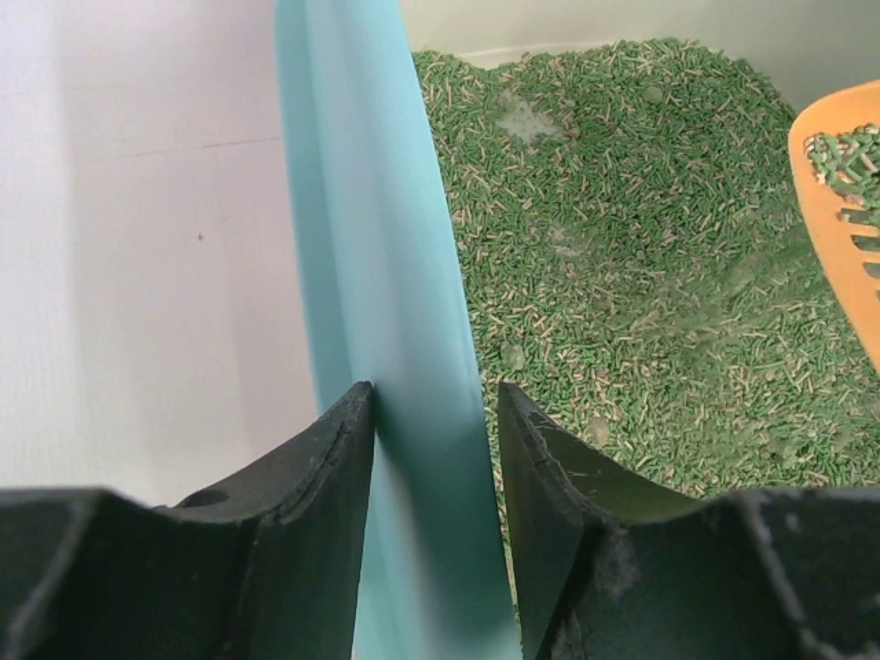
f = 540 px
**Question:** Report fingertip-to-litter box seen at (382, 296) range. In m, please.
**Answer:** around 0.035 metres

